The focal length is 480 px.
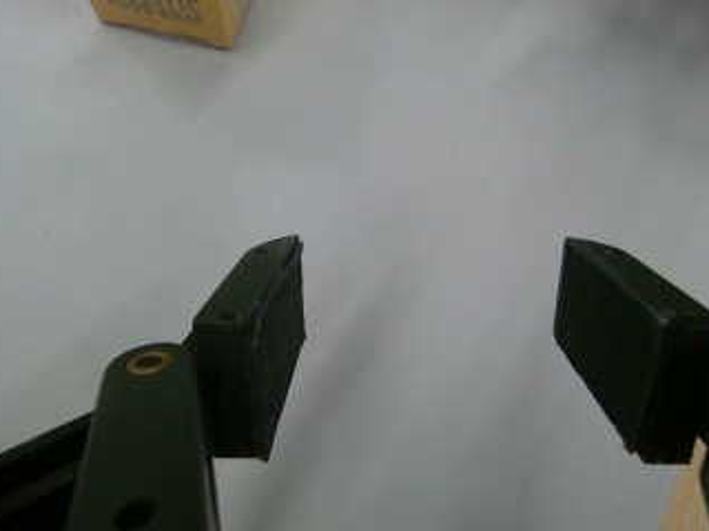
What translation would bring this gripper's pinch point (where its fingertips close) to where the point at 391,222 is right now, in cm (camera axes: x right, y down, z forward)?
(-0.3, -1.8, 6.3)

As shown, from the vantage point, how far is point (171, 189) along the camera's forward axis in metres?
0.171

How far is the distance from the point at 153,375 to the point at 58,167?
13.7 cm

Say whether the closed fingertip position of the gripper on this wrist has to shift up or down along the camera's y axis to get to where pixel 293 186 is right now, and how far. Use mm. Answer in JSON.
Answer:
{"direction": "up", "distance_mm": 30}

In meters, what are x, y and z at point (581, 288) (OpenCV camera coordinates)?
(0.045, 0.005, 0.093)

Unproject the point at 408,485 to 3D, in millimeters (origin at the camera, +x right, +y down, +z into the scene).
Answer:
(16, 66, 143)

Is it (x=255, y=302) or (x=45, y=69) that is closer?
(x=255, y=302)

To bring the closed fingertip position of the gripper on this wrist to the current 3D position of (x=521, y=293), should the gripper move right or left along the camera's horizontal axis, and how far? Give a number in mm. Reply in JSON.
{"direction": "right", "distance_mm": 43}

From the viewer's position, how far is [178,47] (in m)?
0.192

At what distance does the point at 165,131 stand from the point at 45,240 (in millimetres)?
54

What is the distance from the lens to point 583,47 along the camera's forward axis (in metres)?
0.212

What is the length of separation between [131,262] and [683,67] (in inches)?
9.80

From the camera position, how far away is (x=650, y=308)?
0.233 ft

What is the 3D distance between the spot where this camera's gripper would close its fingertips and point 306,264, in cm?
6.4

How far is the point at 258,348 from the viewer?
0.239 ft

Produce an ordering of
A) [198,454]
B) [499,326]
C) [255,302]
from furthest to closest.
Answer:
[499,326], [255,302], [198,454]

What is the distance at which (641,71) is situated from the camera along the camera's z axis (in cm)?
21.0

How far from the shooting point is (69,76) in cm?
18.3

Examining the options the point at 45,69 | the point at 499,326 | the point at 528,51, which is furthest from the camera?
the point at 528,51

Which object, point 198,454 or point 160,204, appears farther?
point 160,204

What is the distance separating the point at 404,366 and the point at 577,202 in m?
0.095

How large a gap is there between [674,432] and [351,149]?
14.1 cm

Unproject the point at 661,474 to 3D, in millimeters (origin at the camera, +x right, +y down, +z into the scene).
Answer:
(100, 68, 149)

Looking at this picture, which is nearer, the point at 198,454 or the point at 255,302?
the point at 198,454

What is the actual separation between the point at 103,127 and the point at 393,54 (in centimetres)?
11.6

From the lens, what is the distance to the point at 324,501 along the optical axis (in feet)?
0.458

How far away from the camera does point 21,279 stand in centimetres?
15.6
